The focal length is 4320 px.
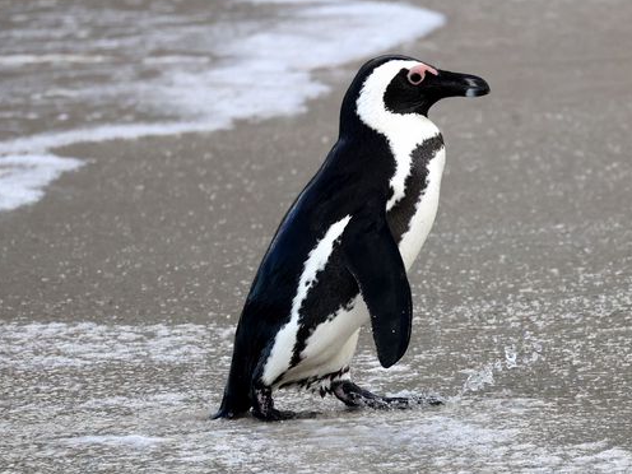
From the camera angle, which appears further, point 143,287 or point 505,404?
point 143,287

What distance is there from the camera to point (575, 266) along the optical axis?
9.41 m

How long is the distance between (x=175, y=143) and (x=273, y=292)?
17.5 feet

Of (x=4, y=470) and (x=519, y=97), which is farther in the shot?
(x=519, y=97)

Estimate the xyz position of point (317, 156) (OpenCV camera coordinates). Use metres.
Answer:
(0.01, -0.23, 12.24)

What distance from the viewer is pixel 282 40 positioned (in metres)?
16.7

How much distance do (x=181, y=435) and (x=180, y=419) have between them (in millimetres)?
193

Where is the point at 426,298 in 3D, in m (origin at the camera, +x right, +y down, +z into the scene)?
(0.23, 0.13, 9.08)

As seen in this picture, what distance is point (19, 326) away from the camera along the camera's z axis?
8795 millimetres

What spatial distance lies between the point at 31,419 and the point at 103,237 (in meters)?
2.99

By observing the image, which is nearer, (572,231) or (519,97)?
(572,231)

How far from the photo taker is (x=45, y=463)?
22.7 feet

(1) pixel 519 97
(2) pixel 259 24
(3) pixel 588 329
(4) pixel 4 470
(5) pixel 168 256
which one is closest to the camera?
(4) pixel 4 470

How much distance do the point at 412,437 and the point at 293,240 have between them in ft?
1.88

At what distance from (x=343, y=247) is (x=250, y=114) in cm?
628

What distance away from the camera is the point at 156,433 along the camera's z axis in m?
7.23

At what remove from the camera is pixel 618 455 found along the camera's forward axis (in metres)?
6.75

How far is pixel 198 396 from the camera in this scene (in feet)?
25.3

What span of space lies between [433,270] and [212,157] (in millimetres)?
2816

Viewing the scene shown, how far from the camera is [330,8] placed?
59.7 feet

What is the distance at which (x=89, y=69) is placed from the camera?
621 inches

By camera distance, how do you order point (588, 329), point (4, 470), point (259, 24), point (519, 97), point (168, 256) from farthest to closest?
point (259, 24) → point (519, 97) → point (168, 256) → point (588, 329) → point (4, 470)

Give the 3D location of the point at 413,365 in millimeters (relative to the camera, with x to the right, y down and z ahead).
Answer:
(182, 240, 8085)
